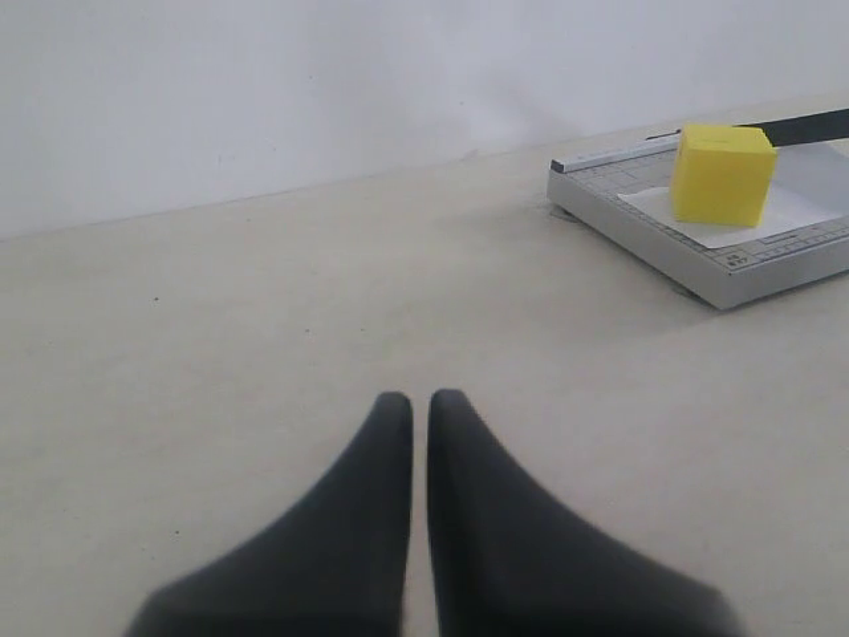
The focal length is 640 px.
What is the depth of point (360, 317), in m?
0.473
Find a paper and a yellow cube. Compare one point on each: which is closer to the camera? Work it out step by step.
Paper: pixel (809, 191), depth: about 54.4 cm
Yellow cube: pixel (723, 162), depth: about 48.3 cm
Depths: 48.3 < 54.4
Answer: yellow cube
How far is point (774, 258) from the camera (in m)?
0.463
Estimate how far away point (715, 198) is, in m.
0.497
